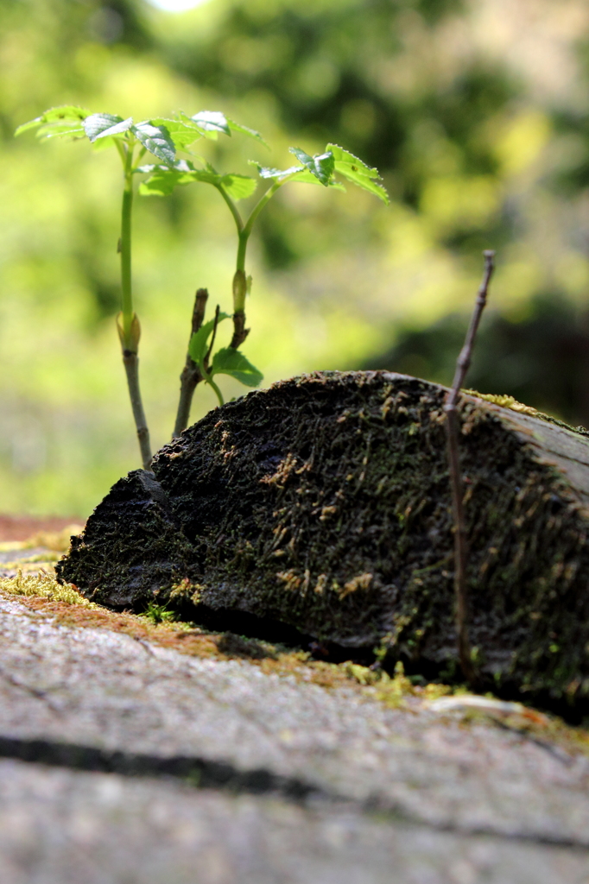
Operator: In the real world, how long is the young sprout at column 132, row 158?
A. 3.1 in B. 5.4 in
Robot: B
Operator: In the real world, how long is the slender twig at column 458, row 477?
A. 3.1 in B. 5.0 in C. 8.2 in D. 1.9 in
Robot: B
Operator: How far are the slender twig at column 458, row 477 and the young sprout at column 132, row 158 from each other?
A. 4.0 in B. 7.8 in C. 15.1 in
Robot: B
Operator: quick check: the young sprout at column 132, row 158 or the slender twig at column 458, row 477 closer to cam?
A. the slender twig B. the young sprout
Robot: A
